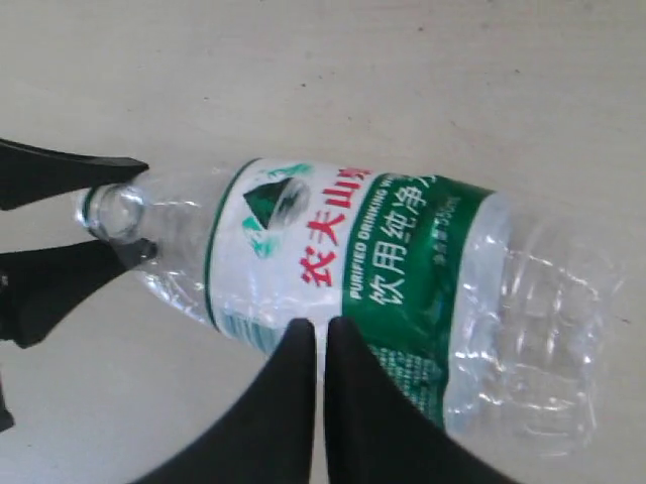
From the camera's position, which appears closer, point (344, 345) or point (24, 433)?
point (344, 345)

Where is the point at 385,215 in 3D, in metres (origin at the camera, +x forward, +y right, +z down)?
(0.146, 0.019, -0.001)

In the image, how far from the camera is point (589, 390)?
0.522ft

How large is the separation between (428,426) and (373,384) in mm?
14

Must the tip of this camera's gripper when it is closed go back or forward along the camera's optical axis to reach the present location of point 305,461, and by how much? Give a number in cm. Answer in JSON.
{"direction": "back", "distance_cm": 5.6}

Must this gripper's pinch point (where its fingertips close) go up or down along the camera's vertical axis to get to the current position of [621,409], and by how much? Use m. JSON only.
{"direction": "down", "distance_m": 0.026}

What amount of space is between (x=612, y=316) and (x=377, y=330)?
78 mm

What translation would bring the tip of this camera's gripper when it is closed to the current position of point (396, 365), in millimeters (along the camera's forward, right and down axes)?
(20, 22, 9)

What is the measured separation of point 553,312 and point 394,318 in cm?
6.5

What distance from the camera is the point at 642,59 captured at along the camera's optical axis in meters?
0.166

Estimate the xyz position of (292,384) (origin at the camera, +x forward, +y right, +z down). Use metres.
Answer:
(0.085, -0.005, 0.028)

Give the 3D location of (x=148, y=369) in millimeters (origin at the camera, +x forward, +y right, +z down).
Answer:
(260, -89, 77)

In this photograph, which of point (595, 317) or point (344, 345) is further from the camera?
point (595, 317)

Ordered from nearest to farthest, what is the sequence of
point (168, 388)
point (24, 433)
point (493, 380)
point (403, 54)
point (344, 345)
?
point (344, 345) < point (493, 380) < point (403, 54) < point (168, 388) < point (24, 433)

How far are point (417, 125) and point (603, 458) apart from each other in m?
0.131

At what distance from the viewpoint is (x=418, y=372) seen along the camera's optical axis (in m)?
0.139

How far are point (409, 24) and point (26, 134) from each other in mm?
286

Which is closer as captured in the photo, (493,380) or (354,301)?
(354,301)

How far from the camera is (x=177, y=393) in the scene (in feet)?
0.812

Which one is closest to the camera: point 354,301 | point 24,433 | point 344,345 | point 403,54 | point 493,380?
point 344,345

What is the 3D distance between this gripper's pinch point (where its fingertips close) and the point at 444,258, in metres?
0.044

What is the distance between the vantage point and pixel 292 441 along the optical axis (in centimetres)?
6.8

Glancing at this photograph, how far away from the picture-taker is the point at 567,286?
0.547ft

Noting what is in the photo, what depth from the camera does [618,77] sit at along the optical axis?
169 mm

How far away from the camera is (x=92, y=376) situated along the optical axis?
0.281 m

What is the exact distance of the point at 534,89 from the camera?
0.598ft
